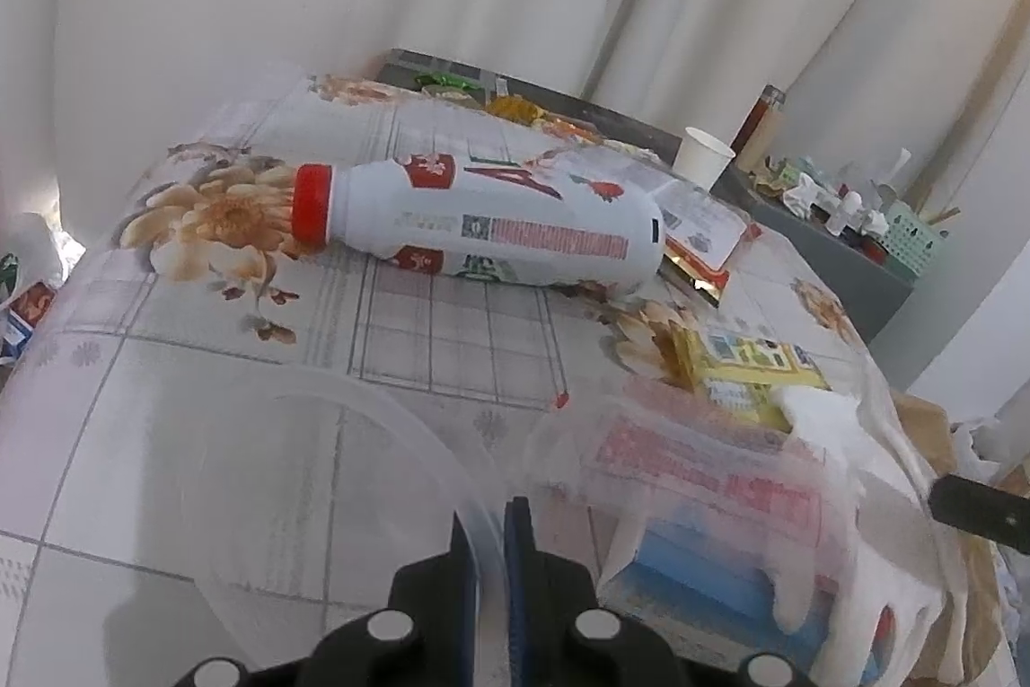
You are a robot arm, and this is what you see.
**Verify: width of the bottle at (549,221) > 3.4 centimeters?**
yes

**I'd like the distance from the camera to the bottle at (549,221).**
26.9 centimeters

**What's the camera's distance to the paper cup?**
61.4 centimeters

